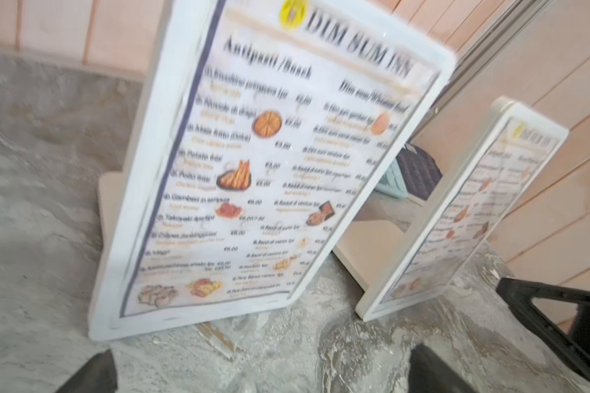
the colourful Special Menu at (518, 153) L/R of the fingertips	right
tip-to-DIM SUM INN menu at (304, 98) offset (inches; use signs: + is right and down and forward)	(0.8, -1.8, 3.8)
the colourful Special Menu at (518, 153) camera depth (inches)	11.3
